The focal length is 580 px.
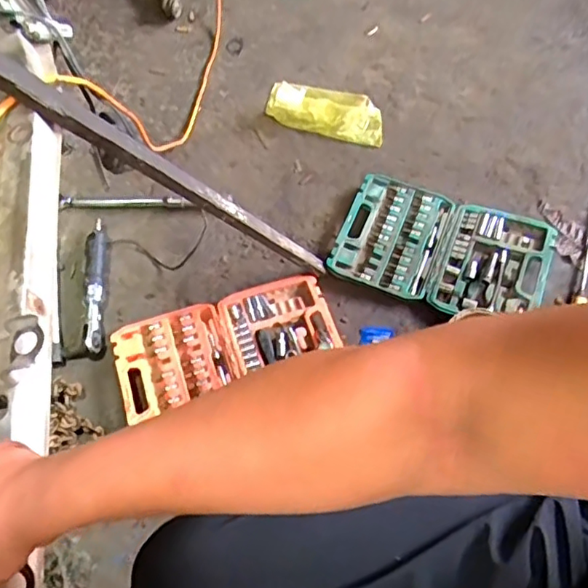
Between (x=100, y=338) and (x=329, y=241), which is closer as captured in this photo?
(x=100, y=338)

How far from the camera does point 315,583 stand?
448 mm

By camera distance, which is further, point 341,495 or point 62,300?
point 62,300

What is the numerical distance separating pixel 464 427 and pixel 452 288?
830 mm

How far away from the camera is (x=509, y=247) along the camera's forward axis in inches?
44.48

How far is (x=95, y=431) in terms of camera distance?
100.0cm

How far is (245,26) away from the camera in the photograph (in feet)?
4.632

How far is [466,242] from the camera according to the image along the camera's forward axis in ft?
3.756

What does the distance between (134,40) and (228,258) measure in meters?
0.671

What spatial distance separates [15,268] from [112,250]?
595 millimetres

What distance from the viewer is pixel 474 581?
434 millimetres

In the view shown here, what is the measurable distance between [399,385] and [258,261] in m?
0.879

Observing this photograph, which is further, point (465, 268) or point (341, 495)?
point (465, 268)

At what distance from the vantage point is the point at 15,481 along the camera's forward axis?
33.9 centimetres

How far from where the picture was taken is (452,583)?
0.436 m

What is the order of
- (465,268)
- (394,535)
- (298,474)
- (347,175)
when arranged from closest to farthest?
(298,474) → (394,535) → (465,268) → (347,175)

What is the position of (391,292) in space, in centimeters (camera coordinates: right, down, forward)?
(18.8, -0.2, 111.1)

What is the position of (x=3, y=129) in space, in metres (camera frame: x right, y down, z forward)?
(-0.322, -0.181, 0.639)

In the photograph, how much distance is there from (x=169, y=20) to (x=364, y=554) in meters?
1.367

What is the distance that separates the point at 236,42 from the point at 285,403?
4.214 ft

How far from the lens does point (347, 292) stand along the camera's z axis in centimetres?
109.7

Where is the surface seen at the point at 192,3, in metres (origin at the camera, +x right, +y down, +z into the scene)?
(-0.256, -0.734, 1.458)

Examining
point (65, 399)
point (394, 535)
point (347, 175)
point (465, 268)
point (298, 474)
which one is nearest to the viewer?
point (298, 474)
